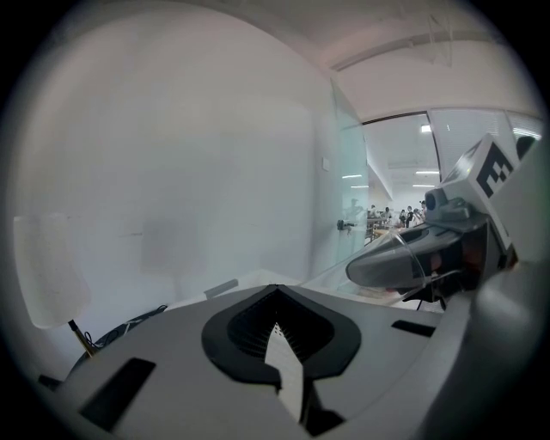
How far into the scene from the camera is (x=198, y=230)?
0.443 meters

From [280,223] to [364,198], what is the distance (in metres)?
1.254

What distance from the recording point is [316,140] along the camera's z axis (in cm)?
82.8

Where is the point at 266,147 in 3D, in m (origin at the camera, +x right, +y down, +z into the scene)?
(-0.043, -0.360, 0.589)

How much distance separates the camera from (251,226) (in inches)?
22.89

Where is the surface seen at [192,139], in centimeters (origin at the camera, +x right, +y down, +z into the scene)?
(-31.1, -30.1, 38.8)

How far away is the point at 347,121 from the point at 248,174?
4.411 ft

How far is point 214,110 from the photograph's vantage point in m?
0.414

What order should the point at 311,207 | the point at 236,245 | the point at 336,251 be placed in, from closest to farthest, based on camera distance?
the point at 236,245 < the point at 311,207 < the point at 336,251

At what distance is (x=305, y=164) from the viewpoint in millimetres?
772

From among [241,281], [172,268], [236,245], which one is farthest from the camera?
[236,245]

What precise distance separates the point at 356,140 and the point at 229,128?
1.389 meters

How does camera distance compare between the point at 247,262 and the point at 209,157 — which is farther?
the point at 247,262

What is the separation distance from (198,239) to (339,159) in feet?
3.907

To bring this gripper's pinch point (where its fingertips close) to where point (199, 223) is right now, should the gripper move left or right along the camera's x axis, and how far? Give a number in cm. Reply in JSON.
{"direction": "left", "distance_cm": 29.2}

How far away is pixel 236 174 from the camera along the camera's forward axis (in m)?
0.516

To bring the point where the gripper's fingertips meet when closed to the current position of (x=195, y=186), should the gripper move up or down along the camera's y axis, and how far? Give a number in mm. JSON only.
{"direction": "up", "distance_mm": 178}

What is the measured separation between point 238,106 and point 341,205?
1.071 meters

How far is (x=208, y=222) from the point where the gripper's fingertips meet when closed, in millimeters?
445

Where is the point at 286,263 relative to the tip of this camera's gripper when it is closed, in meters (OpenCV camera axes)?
(0.057, 0.204, 0.634)

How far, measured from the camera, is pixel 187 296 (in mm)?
419

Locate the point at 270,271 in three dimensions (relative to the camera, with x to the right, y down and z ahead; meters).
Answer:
(-0.014, 0.137, 0.328)

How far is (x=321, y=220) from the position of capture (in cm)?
93.2

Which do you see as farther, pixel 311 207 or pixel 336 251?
pixel 336 251

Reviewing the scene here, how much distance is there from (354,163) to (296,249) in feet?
3.607

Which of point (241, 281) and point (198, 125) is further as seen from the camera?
point (198, 125)

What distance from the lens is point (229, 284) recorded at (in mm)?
267
